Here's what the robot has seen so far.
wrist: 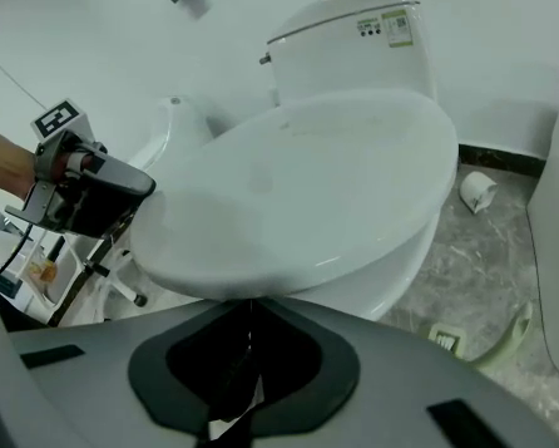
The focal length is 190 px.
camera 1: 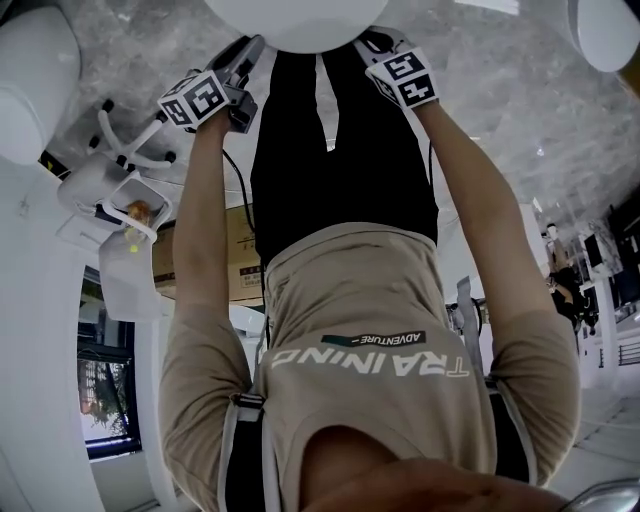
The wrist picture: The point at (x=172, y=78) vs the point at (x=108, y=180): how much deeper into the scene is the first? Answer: About 78.4 centimetres further away.
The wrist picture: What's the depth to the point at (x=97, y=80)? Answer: Close to 80.0 centimetres.
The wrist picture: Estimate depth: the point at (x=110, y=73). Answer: It's 85.6 centimetres away.
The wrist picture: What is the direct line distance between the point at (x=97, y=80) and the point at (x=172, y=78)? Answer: It's about 69.9 centimetres.
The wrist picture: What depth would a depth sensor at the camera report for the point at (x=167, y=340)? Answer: Around 5.7 centimetres.
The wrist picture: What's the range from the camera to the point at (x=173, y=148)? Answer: It's roughly 81.8 centimetres from the lens.
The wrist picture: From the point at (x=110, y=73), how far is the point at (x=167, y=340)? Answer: It's about 193.5 centimetres.
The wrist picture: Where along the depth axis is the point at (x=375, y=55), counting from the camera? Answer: Depth: 29.3 centimetres.
